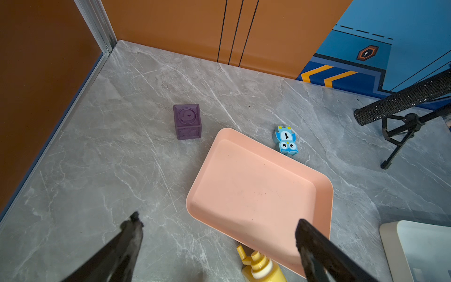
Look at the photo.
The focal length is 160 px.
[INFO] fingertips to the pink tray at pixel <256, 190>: 27 cm
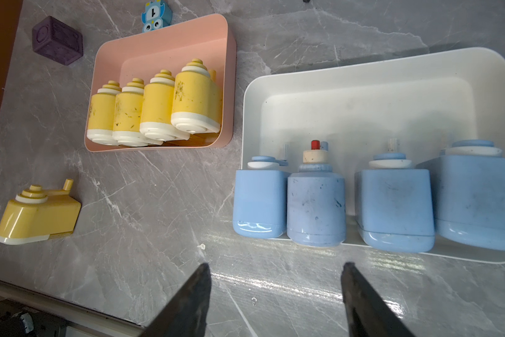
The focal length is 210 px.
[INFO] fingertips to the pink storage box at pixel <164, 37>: 40 cm
